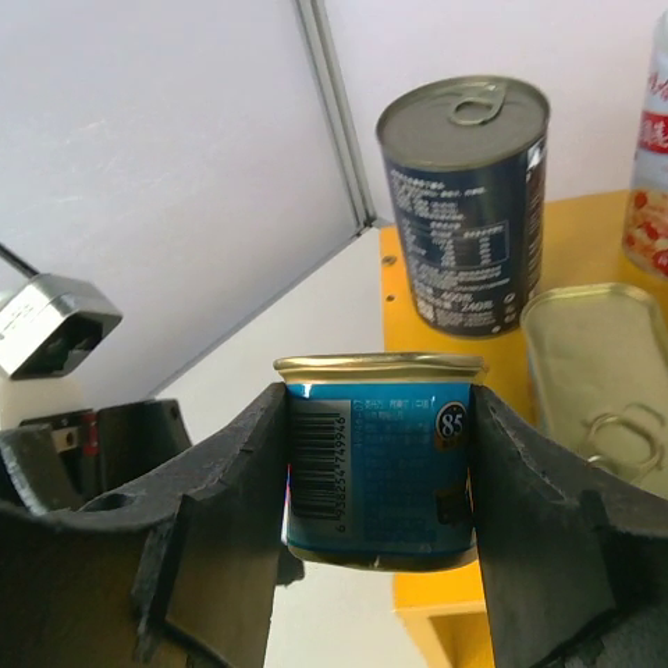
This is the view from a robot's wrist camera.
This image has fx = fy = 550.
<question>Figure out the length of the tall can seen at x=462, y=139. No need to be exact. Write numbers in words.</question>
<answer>one hundred twenty-five millimetres</answer>
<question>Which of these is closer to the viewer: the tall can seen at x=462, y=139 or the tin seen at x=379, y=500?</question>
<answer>the tin</answer>
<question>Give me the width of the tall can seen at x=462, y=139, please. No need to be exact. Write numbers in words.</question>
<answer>sixty-five millimetres</answer>
